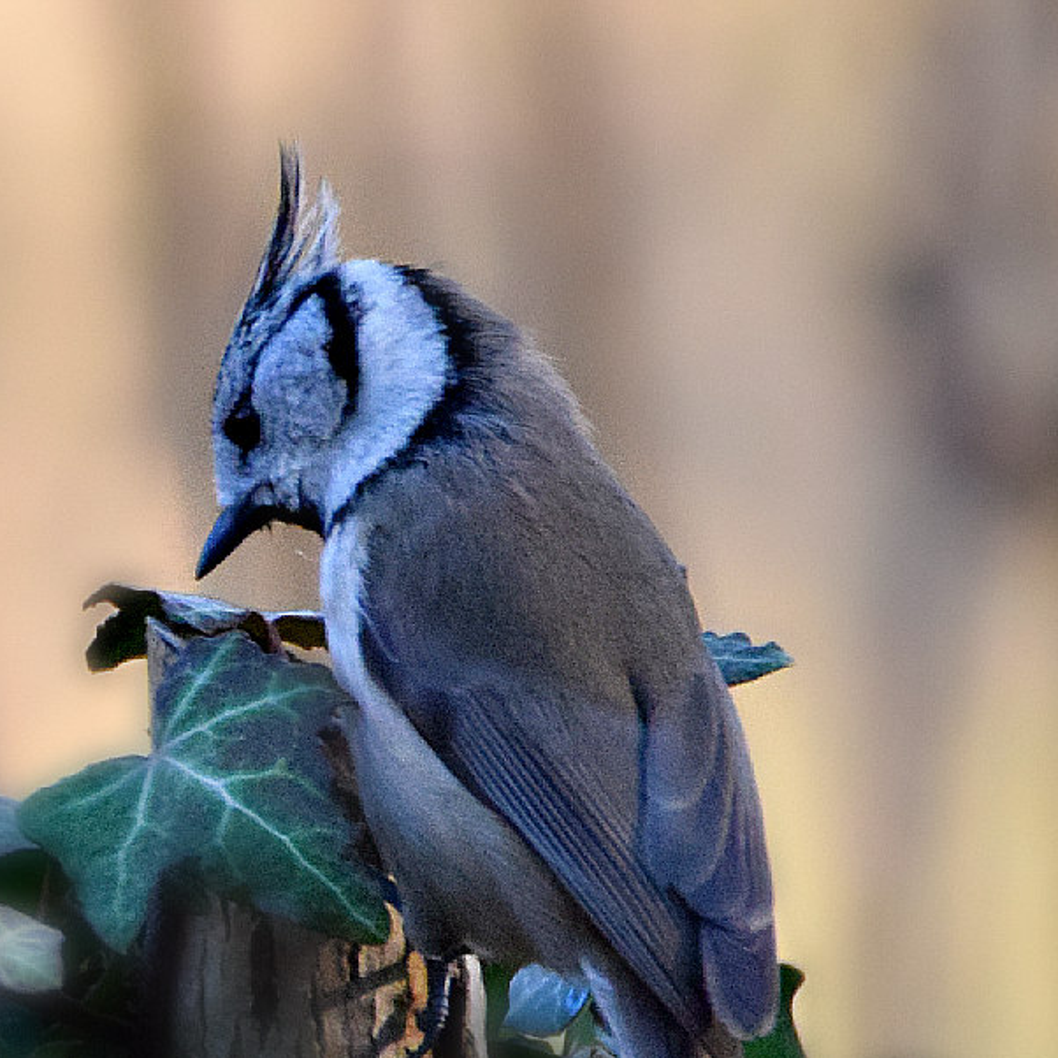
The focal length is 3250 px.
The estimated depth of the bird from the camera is 335 millimetres.
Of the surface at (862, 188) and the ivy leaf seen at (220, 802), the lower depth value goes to the ivy leaf seen at (220, 802).
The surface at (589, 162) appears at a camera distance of 424 millimetres.
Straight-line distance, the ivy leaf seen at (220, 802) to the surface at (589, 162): 179 millimetres.
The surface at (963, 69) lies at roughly 425 millimetres from the camera.
